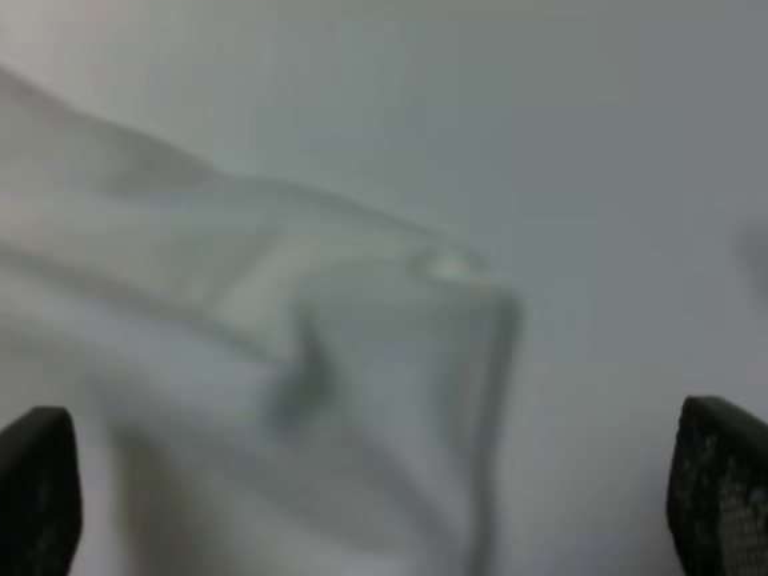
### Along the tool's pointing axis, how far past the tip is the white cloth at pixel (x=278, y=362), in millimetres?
approximately 60 mm

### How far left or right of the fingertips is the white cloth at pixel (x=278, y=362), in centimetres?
1.6 cm left

